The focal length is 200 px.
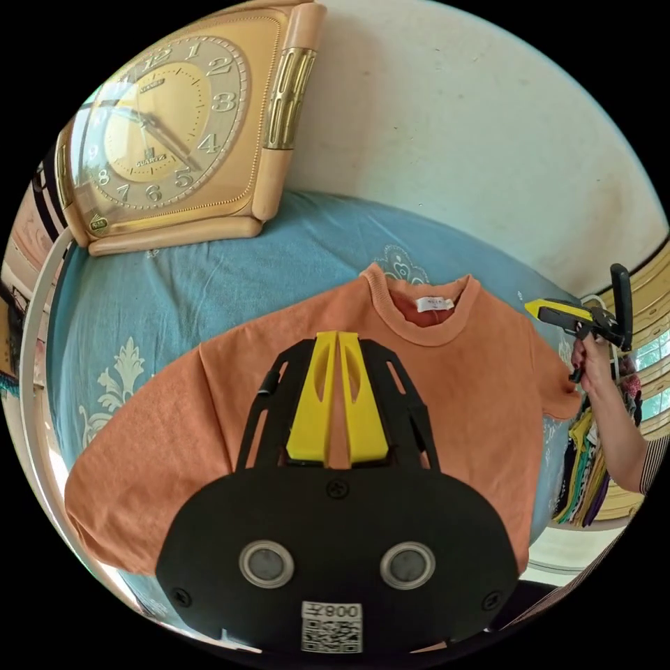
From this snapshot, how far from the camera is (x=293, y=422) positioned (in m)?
0.071

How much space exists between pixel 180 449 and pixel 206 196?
1.236 ft

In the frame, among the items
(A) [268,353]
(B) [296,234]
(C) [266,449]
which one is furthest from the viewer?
(B) [296,234]

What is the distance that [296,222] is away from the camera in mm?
304

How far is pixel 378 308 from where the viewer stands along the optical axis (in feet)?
0.903

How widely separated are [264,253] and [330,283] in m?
0.115

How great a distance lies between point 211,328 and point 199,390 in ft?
0.279

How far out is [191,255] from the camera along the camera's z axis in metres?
0.253

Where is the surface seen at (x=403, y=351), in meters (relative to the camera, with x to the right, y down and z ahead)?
(0.096, 0.015, 0.274)

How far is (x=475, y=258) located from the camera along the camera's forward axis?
0.386 m

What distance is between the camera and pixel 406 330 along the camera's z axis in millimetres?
281

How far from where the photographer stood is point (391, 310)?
0.280 metres

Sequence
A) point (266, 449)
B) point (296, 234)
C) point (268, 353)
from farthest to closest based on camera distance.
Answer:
1. point (296, 234)
2. point (268, 353)
3. point (266, 449)

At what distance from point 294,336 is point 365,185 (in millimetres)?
346

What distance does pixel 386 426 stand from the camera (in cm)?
7.0

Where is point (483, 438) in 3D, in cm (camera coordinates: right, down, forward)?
(25.2, 16.9, 25.8)

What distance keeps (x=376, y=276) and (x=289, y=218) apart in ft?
0.629

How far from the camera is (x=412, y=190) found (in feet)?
1.082

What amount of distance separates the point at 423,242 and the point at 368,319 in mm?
233

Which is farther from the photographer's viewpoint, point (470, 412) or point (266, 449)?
point (470, 412)

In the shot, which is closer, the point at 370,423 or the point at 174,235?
the point at 370,423

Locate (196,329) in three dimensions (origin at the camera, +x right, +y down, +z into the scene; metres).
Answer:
(-0.192, -0.015, 0.228)

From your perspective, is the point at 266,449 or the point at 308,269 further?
the point at 308,269
